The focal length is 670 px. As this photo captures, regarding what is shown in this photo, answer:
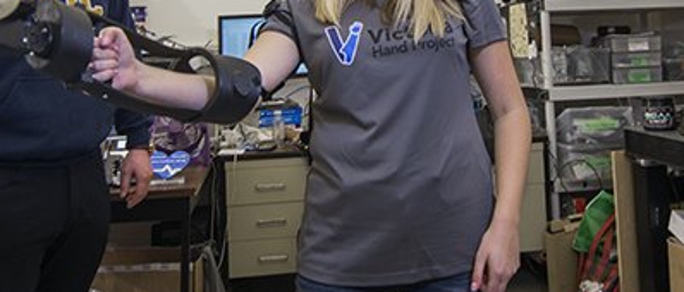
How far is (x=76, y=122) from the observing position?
1.42m

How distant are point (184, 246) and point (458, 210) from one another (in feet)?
4.98

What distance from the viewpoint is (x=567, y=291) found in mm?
3002

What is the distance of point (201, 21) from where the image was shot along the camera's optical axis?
355 cm

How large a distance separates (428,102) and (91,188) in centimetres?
81

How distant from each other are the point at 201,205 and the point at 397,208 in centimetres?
233

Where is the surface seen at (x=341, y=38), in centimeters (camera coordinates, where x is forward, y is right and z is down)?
(108, 0, -18)

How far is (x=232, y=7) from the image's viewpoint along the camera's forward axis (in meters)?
3.54

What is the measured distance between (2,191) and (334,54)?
758mm

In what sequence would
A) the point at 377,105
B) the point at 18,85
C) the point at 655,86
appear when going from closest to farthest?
the point at 377,105 → the point at 18,85 → the point at 655,86

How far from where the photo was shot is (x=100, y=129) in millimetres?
1474

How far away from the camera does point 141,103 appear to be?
0.73 m

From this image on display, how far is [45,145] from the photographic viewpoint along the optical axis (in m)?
1.38

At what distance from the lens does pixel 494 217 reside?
112cm

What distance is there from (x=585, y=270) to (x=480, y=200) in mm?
1931

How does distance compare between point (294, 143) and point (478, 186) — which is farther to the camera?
point (294, 143)

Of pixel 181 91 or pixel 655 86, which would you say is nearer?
pixel 181 91

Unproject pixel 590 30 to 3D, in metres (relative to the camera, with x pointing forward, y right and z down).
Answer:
(3.62, 1.38, -0.65)

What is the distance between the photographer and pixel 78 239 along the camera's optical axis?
4.89 feet

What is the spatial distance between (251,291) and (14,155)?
216cm

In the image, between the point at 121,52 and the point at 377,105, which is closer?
the point at 121,52

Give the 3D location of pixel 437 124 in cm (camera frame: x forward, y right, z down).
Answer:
(108, 16, -4)

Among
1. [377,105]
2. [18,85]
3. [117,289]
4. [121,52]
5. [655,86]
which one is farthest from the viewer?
[655,86]
